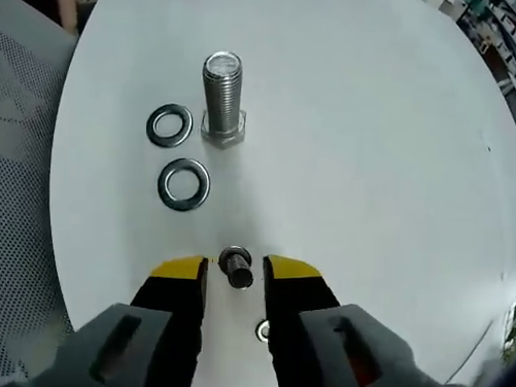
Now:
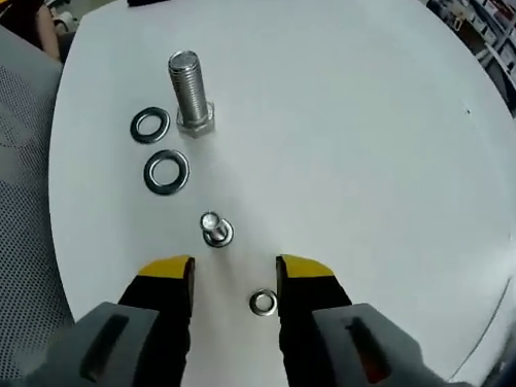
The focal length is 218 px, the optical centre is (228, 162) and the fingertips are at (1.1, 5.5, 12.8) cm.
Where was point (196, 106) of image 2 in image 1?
[228, 118]
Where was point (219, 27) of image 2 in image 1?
[255, 18]
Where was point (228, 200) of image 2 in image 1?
[250, 224]
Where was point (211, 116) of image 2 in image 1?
[242, 127]
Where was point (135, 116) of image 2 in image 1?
[152, 113]
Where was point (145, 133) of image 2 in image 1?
[163, 134]
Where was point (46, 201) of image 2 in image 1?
[47, 191]
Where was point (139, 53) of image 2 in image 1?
[163, 36]
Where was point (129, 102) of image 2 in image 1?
[147, 92]
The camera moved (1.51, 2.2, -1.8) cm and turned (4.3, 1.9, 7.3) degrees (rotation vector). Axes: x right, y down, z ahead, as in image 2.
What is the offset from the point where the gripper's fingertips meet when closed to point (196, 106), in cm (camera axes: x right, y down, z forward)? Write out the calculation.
Same point in image 1: (228, 118)
Lens distortion: small
Without the rotation = (228, 118) rotated by (-4.3, -1.9, -7.3) degrees = (216, 136)
Disparity in y = 136 − 106 = 30 px
Pixels from centre = 136 − 162 = -26 px
Depth = (focal length × move down − pixels from centre × move ahead) / disparity = (218 × 2.2 − (-26) × (-1.8)) / 30 = (479.6 − 46.8) / 30 = 432.8 / 30 = 14.4 cm
Right of the camera = (x − centre x) × depth / focal length = (196 − 228) × 14.4 / 218 = -2.1 cm
Down from the camera = (y − centre y) × depth / focal length = (106 − 162) × 14.4 / 218 = -3.7 cm
Offset = (right, down, depth) − fingertips = (-2.1, -3.7, 14.4) − (1.1, 5.5, 12.8) = (-3.2, -9.2, 1.6) cm
If I closed now, would that point be between the fingertips? no
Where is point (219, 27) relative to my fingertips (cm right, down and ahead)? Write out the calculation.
Same point in image 1: (255, 18)
Lens distortion: too large to triangulate
Depth by eye ≈ 23.5 cm
Right of the camera ≈ -1.1 cm
Down from the camera ≈ -16.9 cm
Offset = (right, down, depth) − fingertips = (-1.1, -16.9, 23.5) − (1.1, 5.5, 12.8) = (-2.2, -22.4, 10.7) cm
If I closed now, would that point be between the fingertips? no
